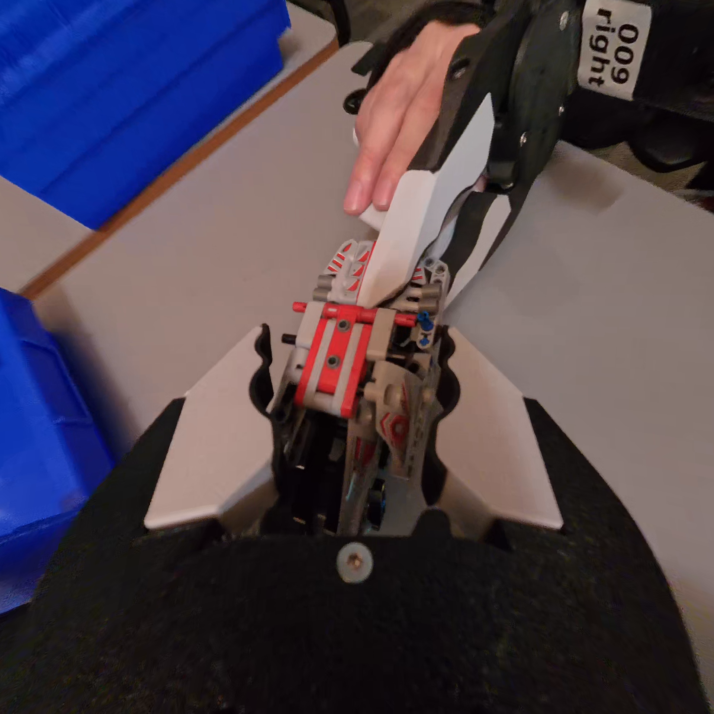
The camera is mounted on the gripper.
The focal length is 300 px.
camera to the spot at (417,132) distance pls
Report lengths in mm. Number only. 140
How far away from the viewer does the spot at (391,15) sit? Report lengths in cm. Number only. 149.0
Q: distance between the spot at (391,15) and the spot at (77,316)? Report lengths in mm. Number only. 2103
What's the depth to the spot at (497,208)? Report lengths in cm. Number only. 16.4
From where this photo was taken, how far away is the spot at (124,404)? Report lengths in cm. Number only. 23.9
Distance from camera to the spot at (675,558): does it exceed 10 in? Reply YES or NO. NO
